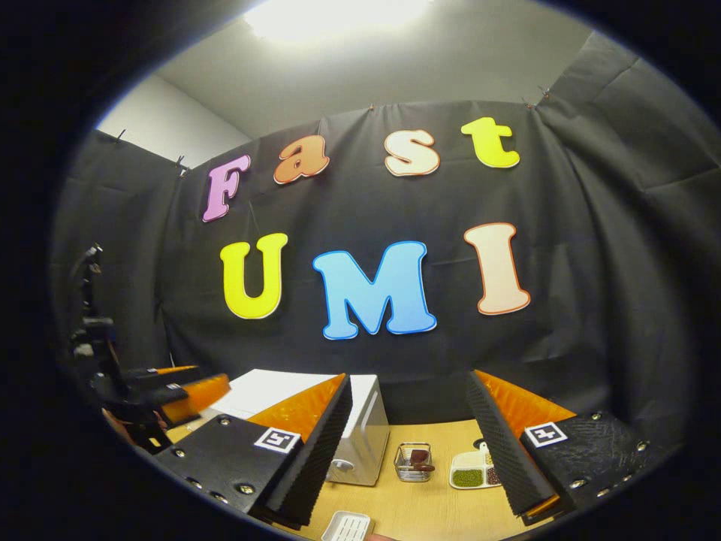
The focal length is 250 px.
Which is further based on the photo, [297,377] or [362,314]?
[362,314]

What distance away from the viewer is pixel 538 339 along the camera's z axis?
550 millimetres

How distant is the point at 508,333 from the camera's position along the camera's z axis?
588mm

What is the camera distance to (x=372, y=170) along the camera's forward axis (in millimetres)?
739

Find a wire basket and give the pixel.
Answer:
(413, 461)

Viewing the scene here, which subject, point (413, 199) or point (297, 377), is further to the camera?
point (413, 199)

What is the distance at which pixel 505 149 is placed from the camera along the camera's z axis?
0.643 meters

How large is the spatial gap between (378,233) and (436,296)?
27.7 centimetres

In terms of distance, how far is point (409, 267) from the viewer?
2.272ft

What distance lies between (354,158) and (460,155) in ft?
1.202

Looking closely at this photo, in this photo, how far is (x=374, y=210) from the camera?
0.727 metres

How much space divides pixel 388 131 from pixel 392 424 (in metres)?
1.164

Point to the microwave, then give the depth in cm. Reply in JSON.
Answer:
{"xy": [366, 436], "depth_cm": 36.9}

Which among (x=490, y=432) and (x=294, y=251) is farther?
(x=294, y=251)

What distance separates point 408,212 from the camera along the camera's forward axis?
0.706m

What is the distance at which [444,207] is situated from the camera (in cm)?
68.4

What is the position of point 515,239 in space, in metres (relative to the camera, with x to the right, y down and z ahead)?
(0.467, -0.113, 0.616)

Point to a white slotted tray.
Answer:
(348,526)

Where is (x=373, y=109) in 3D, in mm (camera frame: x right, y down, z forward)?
(13, -749, 778)

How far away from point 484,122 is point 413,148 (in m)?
0.332
